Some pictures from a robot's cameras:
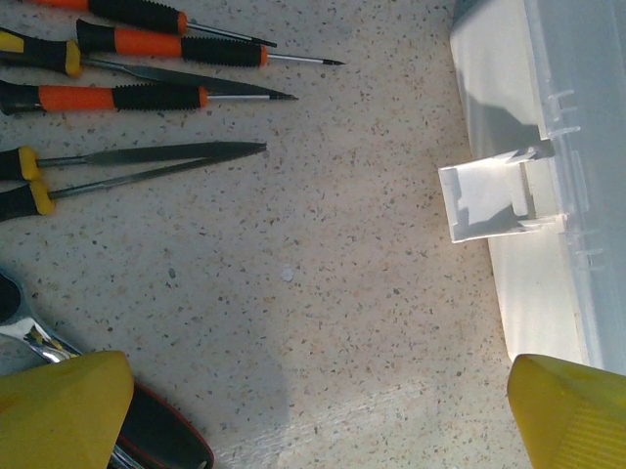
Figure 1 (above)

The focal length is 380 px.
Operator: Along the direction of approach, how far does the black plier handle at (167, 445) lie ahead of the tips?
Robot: 1.9 inches.
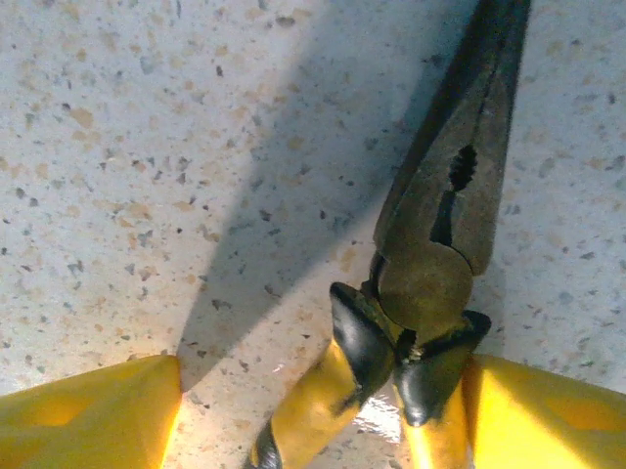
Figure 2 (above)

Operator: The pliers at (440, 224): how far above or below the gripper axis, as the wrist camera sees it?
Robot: Up: 1.6 inches.
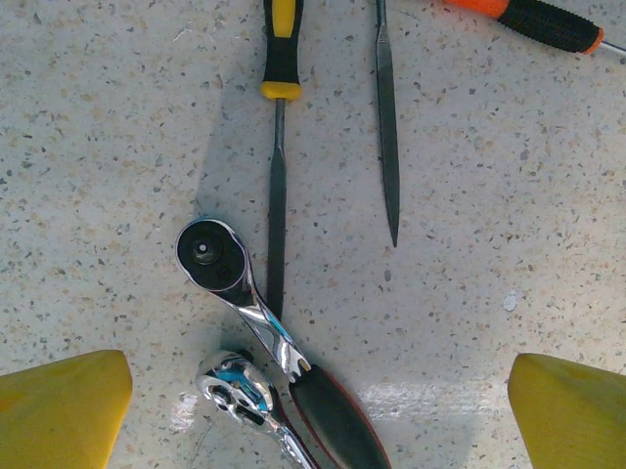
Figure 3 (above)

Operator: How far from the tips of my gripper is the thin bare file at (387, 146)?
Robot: 4.3 inches.
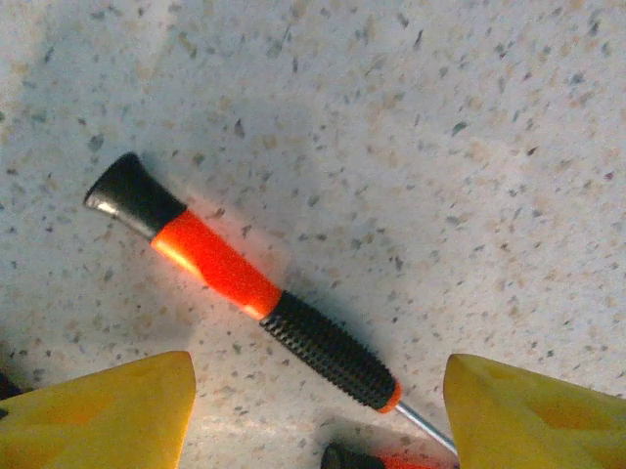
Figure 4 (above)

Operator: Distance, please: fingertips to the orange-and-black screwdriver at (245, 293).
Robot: 1.1 inches.
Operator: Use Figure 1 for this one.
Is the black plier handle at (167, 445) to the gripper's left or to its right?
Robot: Left.
